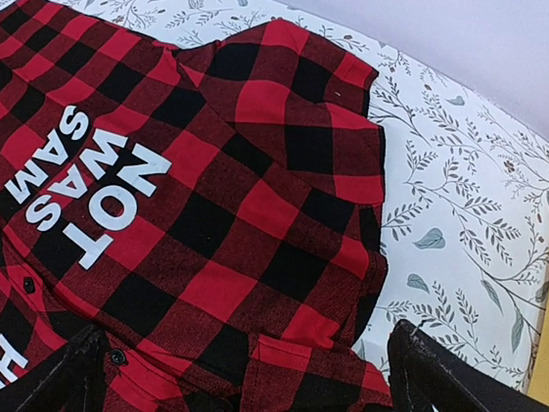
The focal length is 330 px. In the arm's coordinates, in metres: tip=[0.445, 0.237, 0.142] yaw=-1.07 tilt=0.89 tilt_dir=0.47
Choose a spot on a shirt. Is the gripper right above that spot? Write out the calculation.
Shirt: pixel (139, 187)
Where the gripper would land: (241, 334)
Offset right in the image ≈ -0.074 m
Offset up in the image ≈ 0.106 m
Image right, in the arm's axes = (cos(yaw), sin(yaw)) = (cos(-1.07), sin(-1.07)) = (0.480, -0.877)
Image up, in the arm's axes = (-sin(yaw), cos(yaw)) = (0.877, 0.480)
Move = offset right × image right + offset up × image up = -0.074 × (0.480, -0.877) + 0.106 × (0.877, 0.480) = (0.057, 0.116) m
Target = tip + move = (0.445, 0.237) + (0.057, 0.116) = (0.502, 0.353) m
Length of the move = √(0.057² + 0.116²) = 0.129 m
Lined up (within 0.02 m)? 0.129 ≥ 0.02, so no
